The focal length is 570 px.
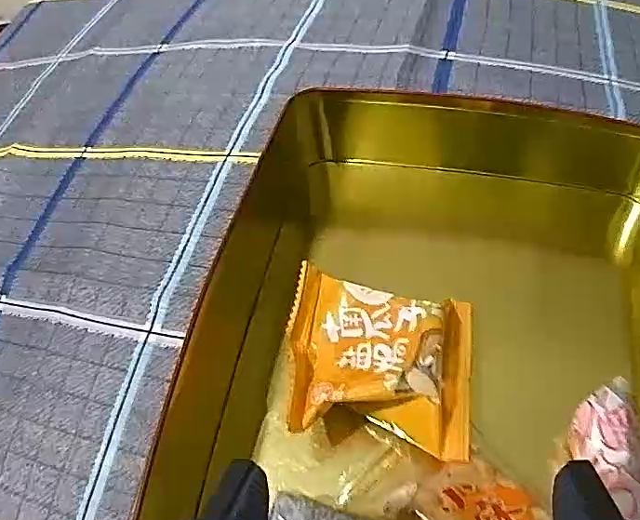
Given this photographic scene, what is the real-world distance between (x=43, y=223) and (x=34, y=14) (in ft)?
1.057

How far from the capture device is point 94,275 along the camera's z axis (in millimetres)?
275

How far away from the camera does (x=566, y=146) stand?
239mm

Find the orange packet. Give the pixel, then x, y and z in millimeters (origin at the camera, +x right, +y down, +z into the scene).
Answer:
(381, 357), at (21, 33, 194)

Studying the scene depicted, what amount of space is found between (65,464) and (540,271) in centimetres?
22.4

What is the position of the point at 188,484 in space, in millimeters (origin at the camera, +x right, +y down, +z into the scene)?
(-48, 76, 185)

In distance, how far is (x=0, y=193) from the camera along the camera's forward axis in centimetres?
33.0

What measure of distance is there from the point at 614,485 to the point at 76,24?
51.8 centimetres

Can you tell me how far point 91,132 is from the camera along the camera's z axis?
347 millimetres

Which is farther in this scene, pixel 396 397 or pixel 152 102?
pixel 152 102

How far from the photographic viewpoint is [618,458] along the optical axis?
0.155 m

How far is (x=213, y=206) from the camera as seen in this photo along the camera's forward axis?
0.948 feet

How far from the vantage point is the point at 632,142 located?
222mm

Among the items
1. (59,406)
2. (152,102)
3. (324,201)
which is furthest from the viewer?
(152,102)

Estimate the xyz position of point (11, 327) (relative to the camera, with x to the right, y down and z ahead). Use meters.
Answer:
(-0.161, 0.030, 0.265)

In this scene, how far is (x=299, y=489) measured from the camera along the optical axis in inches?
7.83

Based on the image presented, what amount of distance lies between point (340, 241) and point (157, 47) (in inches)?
9.44

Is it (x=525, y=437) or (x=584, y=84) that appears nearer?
(x=525, y=437)
